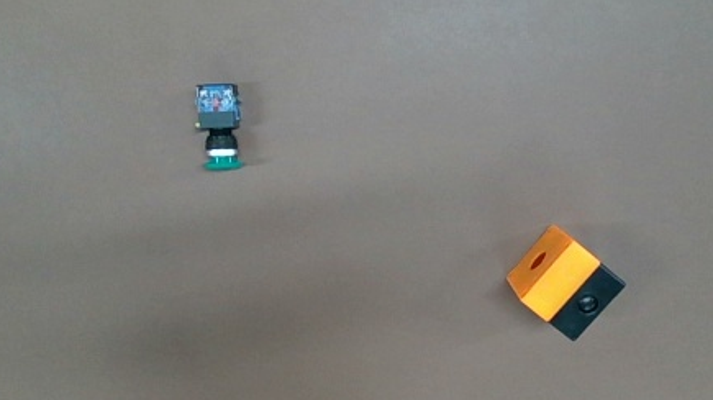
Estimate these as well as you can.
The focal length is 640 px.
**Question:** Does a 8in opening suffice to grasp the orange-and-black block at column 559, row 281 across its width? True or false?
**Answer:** True.

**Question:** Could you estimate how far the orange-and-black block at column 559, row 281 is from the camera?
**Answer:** The orange-and-black block at column 559, row 281 appears at a camera distance of 22.1in.

